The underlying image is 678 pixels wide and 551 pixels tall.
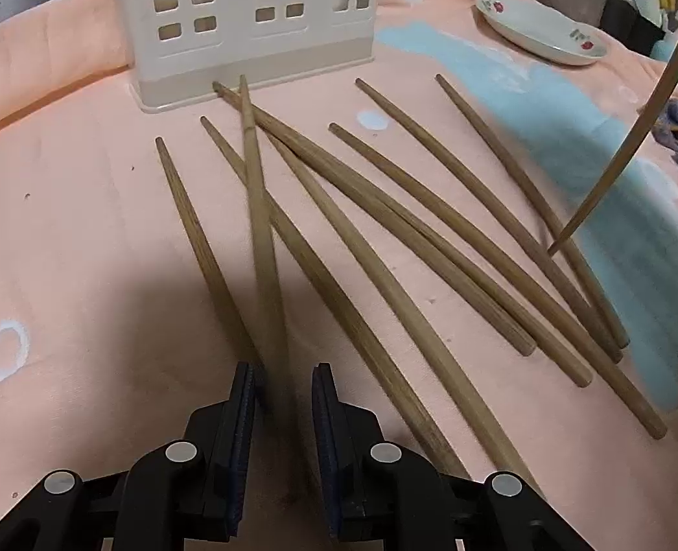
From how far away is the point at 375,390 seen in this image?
0.435 ft

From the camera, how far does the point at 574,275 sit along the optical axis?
0.179 m

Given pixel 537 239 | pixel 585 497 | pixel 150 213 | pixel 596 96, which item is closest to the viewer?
pixel 585 497

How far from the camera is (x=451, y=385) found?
13.7cm

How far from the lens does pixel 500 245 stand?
18.3cm

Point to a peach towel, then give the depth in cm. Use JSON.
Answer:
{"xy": [21, 220], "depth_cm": 15.7}

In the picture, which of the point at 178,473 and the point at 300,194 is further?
the point at 300,194

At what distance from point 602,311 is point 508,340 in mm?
63

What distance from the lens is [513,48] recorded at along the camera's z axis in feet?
1.244

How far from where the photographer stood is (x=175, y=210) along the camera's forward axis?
0.171 m

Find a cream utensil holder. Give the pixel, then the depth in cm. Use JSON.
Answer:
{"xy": [247, 6], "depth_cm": 20.0}

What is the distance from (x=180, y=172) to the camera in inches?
7.39

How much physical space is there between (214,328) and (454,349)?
0.090 m

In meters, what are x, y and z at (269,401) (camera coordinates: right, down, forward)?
(-0.022, 0.042, 0.126)

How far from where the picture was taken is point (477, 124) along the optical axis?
246 millimetres

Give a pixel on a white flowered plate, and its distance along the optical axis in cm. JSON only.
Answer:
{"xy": [539, 28], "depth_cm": 42.9}

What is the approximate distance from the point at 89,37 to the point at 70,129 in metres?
0.086

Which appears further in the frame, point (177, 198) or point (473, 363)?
point (177, 198)

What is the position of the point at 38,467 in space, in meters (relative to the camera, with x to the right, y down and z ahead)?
(-0.100, 0.067, 0.096)

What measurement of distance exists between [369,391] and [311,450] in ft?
0.093
